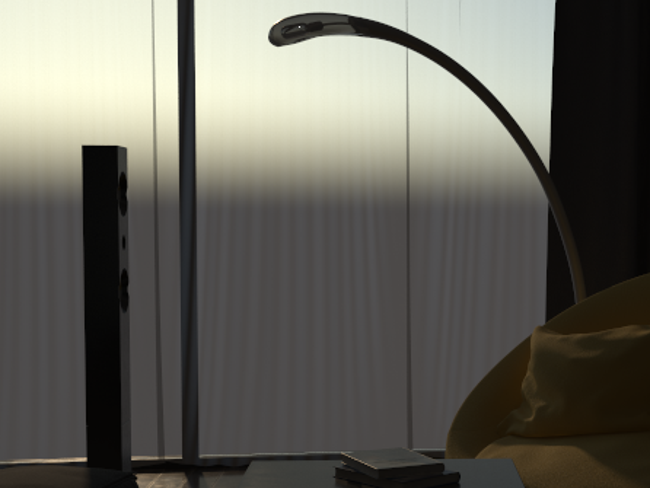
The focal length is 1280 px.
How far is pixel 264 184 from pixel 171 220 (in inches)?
17.0

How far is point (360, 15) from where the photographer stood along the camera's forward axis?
224 inches

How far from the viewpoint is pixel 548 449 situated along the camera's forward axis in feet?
12.5

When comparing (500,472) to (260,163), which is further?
(260,163)

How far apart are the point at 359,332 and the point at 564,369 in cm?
189

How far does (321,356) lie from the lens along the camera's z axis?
19.0 ft

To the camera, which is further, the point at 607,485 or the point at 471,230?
the point at 471,230

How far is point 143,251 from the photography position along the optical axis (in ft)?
18.8

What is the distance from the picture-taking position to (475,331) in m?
5.83

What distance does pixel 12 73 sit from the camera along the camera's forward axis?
224 inches

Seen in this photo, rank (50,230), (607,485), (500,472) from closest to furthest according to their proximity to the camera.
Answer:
(500,472) → (607,485) → (50,230)

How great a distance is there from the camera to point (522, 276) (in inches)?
228

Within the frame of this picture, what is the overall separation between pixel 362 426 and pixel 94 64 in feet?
6.42

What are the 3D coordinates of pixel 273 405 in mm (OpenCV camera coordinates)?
(-225, 719, 5752)

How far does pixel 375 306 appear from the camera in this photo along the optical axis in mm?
5778

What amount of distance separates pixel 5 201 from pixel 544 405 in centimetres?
276

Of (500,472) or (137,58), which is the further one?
(137,58)

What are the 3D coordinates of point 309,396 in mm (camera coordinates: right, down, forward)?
(-65, 681, 5744)

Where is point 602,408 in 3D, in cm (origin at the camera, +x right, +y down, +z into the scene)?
(85, 51, 385)

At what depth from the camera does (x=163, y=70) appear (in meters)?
5.72

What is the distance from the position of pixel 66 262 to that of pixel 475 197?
5.95ft

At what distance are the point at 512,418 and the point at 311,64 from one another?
2.15 m

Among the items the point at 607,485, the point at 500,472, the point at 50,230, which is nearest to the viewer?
the point at 500,472
